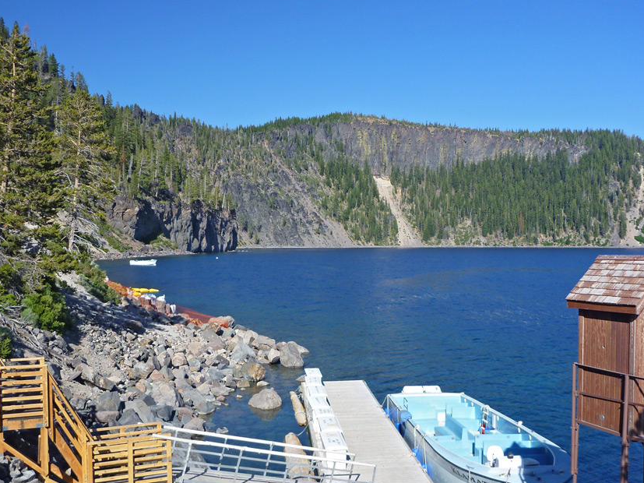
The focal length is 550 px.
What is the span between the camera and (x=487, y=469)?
53.9 ft

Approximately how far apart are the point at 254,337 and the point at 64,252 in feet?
48.7

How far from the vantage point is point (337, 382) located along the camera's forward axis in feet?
85.4

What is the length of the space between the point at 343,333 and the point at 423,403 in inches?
891

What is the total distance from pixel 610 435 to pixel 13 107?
99.6ft

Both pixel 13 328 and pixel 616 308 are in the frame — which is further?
pixel 13 328

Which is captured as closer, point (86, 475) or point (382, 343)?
point (86, 475)

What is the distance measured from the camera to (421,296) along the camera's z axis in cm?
7127

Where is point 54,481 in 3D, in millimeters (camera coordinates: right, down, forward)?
(-6244, 5600, 12368)

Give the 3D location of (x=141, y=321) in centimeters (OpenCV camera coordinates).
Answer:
(-1181, 523, 3525)

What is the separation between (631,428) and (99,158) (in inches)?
1293

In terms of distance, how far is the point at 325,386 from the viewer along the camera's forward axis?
1008 inches

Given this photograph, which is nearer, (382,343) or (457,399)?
(457,399)

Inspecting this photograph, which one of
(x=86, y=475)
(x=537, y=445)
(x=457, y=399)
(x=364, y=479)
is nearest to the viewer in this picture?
(x=86, y=475)

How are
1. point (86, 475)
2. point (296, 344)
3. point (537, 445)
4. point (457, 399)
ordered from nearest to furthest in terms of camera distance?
point (86, 475) < point (537, 445) < point (457, 399) < point (296, 344)

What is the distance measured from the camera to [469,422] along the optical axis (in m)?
21.4

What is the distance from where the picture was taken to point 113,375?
79.1ft

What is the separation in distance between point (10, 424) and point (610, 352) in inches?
546

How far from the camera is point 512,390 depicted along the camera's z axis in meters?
30.5

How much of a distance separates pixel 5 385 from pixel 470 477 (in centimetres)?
1312

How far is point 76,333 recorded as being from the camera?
88.5 feet

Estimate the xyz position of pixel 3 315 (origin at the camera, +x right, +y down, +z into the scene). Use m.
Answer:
(-11.73, 2.71, 19.67)

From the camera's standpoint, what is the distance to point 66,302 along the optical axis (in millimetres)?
30052
